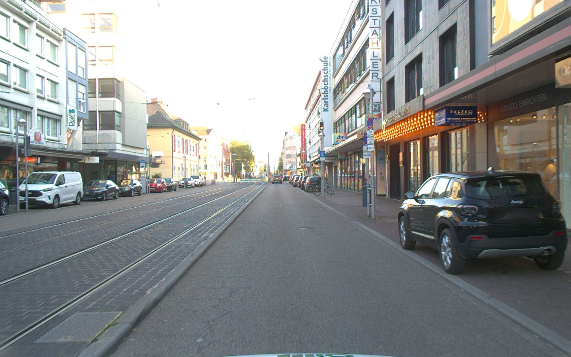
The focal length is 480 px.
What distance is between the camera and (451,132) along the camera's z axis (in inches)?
744

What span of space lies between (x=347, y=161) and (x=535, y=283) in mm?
39143

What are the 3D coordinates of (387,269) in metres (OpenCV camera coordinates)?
(1.59, 1.48, 7.90)

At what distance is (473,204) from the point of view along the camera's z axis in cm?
706

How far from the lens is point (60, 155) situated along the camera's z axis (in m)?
33.0

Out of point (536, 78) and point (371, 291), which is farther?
point (536, 78)

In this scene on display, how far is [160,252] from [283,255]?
235 centimetres

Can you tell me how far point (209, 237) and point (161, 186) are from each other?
41090 mm

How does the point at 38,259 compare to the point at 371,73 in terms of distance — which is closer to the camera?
the point at 38,259

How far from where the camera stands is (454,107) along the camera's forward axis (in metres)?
14.9

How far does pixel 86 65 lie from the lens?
4153 centimetres

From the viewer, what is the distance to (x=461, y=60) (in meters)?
16.9

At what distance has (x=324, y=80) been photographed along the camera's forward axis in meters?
55.1

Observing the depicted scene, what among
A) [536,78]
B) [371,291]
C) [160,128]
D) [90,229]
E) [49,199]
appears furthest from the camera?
[160,128]

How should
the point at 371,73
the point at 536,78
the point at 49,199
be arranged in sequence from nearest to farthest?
the point at 536,78 → the point at 49,199 → the point at 371,73

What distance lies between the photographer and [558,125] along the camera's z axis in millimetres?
11361

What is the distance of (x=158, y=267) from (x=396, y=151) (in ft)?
75.4

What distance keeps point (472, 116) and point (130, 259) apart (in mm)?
11115

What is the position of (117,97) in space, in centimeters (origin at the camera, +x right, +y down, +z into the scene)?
(-1984, -853, 5531)

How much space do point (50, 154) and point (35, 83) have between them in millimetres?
4985

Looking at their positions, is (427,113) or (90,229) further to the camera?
(427,113)

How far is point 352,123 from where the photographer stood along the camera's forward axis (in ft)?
137

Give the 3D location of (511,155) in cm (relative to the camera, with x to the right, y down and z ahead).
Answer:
(704, -62, 1527)
